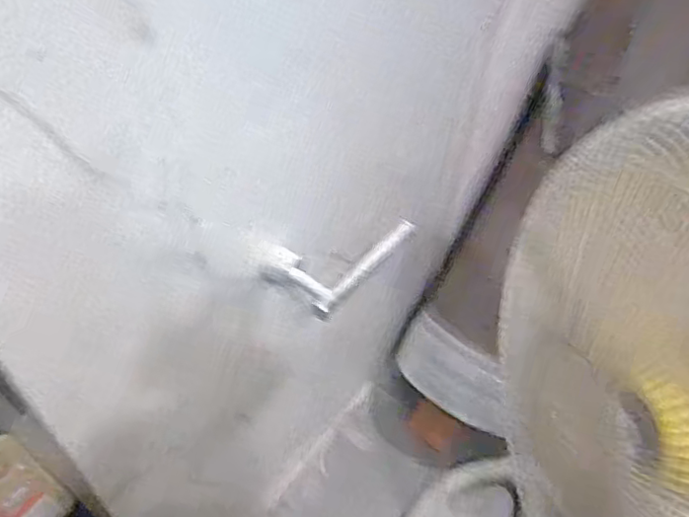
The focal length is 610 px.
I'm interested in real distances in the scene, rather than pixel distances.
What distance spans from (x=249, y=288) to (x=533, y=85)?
66.6cm

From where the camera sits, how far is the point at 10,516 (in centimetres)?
78.3

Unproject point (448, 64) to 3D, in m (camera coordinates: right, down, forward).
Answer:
(0.138, -0.258, 0.818)

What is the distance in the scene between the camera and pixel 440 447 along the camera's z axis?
3.682 feet

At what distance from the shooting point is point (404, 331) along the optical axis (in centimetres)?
114.7

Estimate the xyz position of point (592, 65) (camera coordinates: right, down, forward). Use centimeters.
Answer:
(38.0, -29.5, 94.5)

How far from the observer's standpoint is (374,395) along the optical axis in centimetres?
116.1

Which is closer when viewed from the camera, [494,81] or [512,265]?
[512,265]

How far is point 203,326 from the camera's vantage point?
0.597m

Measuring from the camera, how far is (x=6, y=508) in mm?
783

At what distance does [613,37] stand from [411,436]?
74.9cm

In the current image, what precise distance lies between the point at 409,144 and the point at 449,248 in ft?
0.963

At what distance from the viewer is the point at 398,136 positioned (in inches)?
33.68

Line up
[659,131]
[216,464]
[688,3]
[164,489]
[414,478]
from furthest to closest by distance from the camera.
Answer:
[414,478] → [688,3] → [216,464] → [164,489] → [659,131]

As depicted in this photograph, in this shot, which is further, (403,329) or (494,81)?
(403,329)

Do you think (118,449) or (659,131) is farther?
(118,449)

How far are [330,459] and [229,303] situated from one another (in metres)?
0.566

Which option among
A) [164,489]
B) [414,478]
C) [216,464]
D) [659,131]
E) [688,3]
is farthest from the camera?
[414,478]

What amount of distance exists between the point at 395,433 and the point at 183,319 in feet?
2.252

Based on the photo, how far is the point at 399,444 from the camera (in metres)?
1.127

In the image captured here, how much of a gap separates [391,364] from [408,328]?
88mm

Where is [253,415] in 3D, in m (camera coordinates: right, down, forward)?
(-0.121, 0.209, 0.801)

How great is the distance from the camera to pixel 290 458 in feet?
3.301
